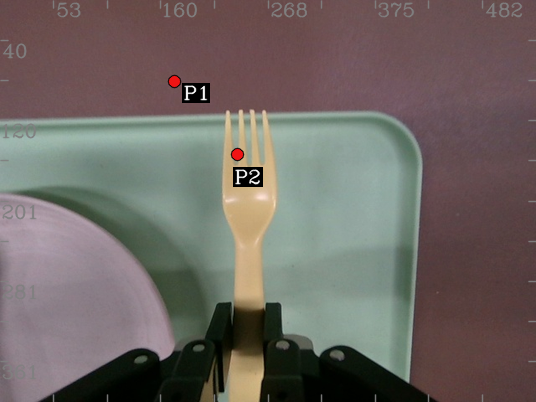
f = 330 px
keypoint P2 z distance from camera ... 17.6 centimeters
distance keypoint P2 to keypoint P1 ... 6.6 centimeters
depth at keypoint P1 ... 19.6 centimeters
